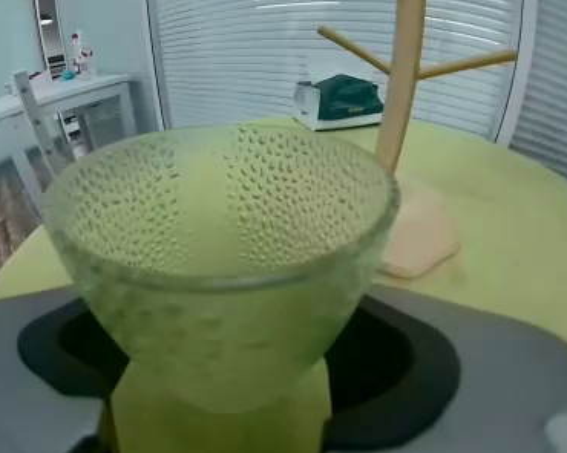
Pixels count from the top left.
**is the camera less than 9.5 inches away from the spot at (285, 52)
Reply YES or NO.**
NO

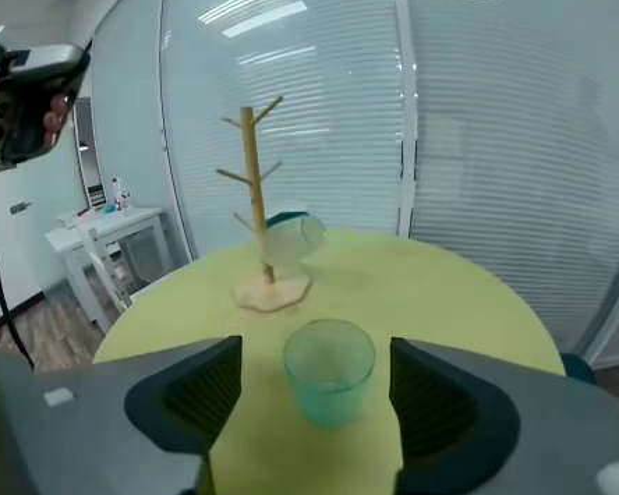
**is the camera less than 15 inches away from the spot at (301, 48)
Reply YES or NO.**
NO

